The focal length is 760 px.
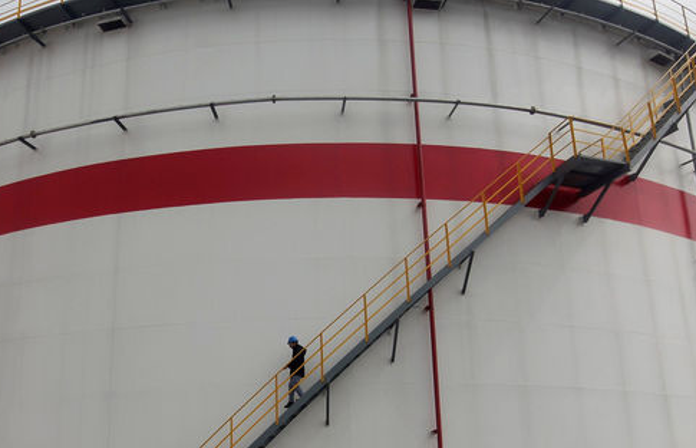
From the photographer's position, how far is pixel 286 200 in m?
13.0

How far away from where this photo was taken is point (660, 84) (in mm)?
16131

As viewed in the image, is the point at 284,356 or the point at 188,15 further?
the point at 188,15

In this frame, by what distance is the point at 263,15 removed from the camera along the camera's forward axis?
1460 cm

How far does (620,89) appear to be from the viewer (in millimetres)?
15560

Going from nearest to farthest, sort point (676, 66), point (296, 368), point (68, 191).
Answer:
point (296, 368) < point (68, 191) < point (676, 66)

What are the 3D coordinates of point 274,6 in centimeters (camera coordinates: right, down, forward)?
(-140, -412, 1465)

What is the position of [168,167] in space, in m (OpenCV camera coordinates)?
(-3.18, -1.00, 13.45)

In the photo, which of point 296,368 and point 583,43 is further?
point 583,43

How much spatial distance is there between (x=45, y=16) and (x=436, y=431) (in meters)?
11.1

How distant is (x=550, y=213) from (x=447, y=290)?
8.43ft

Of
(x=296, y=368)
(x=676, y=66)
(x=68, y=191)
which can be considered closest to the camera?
(x=296, y=368)

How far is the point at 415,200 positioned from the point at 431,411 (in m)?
3.56

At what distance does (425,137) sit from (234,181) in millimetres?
3441

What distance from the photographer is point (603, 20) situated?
51.6 ft

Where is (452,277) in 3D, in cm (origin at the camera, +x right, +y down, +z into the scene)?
(174, 90, 1260)

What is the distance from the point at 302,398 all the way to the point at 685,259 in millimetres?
8117

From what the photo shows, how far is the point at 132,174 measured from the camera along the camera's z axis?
13.6 metres

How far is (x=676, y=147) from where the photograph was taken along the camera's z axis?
15127 millimetres

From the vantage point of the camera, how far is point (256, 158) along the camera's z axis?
13300mm

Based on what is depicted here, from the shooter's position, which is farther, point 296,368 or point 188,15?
point 188,15

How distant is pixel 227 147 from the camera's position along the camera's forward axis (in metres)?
13.4

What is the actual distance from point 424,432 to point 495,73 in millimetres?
6879
